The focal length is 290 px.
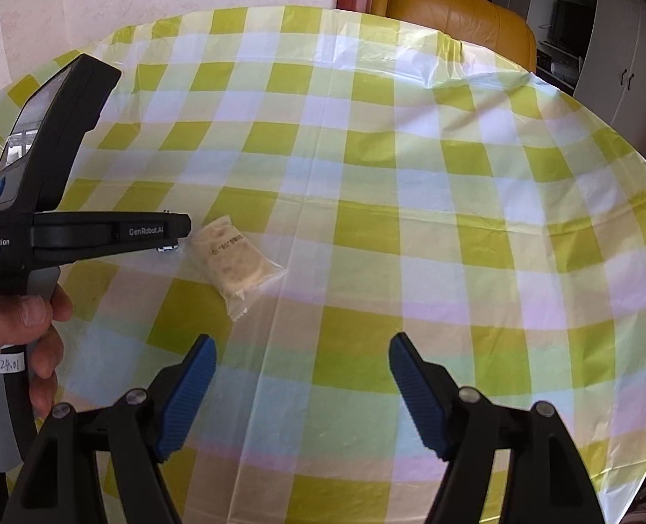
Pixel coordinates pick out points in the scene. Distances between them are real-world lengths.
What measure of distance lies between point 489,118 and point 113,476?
1.630 ft

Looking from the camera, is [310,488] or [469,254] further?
[469,254]

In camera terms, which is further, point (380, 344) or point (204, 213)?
point (204, 213)

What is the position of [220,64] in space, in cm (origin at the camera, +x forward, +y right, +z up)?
(32.3, -14.1, 28.6)

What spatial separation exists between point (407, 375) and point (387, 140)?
27.3 cm

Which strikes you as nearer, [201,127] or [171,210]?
[171,210]

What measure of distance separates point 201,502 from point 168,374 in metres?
0.101

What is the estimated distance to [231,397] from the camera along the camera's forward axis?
0.488 feet

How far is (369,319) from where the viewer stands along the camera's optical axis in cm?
19.0

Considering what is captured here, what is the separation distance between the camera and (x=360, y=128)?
0.312m

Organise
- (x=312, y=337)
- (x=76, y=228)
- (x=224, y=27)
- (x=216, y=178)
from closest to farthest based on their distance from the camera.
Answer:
(x=76, y=228) < (x=312, y=337) < (x=216, y=178) < (x=224, y=27)

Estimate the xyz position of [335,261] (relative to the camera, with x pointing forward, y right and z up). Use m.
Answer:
(0.218, 0.009, 0.001)

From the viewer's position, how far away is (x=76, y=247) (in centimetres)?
8.2

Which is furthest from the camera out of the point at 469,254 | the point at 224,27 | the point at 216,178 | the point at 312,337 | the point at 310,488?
the point at 224,27

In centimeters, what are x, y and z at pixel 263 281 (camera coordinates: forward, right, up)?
(18.8, -3.9, -1.3)

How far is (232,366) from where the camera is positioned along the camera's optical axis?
0.528 ft

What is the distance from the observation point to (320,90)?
32.7cm

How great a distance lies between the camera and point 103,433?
52mm

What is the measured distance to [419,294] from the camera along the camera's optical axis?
0.206m

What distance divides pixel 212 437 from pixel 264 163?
252mm

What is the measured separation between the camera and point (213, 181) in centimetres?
26.5

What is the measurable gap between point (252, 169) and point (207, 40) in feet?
0.860
